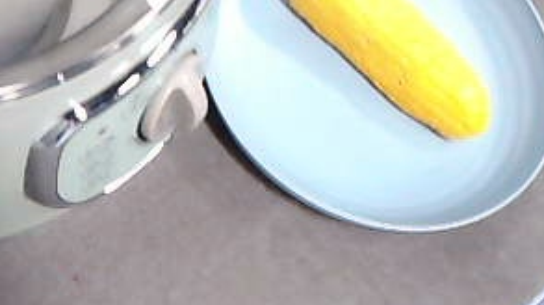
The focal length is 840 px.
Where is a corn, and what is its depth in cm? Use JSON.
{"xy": [349, 2], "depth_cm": 43.7}
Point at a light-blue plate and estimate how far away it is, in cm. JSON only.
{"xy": [303, 114], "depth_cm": 43.9}
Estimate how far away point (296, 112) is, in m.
0.44
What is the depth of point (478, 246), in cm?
44.0
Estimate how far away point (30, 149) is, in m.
0.29
